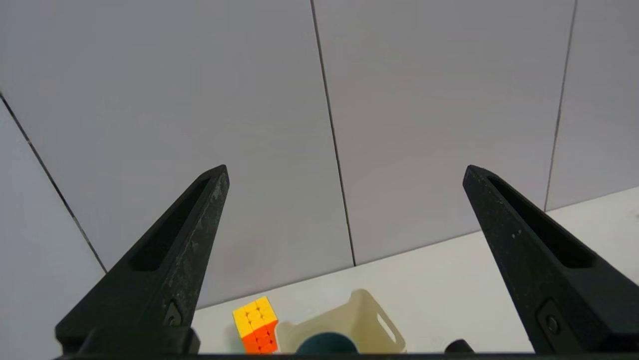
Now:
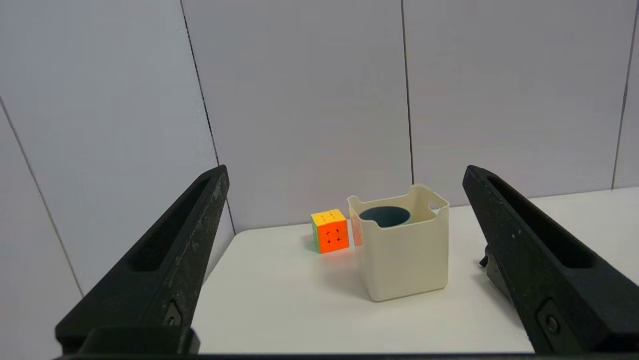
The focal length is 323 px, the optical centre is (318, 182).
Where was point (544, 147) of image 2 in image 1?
hidden
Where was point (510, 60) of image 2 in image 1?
[447, 94]
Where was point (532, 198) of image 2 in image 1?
[473, 232]
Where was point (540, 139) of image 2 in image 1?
hidden
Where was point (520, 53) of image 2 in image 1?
[458, 85]
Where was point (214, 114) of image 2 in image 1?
[73, 196]
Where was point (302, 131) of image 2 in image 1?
hidden
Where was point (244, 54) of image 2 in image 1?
[99, 114]
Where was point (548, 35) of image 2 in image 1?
[486, 64]
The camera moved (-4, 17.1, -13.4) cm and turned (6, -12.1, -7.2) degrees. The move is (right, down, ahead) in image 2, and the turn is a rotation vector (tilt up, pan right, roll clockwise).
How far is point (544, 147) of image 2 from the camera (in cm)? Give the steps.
Match in image 1: hidden, so can't triangulate
Estimated depth ≈ 63.5 cm
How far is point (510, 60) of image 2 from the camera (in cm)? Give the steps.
Match in image 1: (447, 94)
Lens distortion: small
Without the rotation = (447, 94) rotated by (-6, 12.1, 7.2) degrees = (540, 144)
Disparity in y = 144 − 60 = 84 px
Pixels from centre = 144 − 182 = -38 px
Depth = (focal length × move down − pixels from centre × move ahead) / disparity = (323 × 17.1 − (-38) × (-13.4)) / 84 = (5523.3 − 509.2) / 84 = 5014.1 / 84 = 59.7 cm
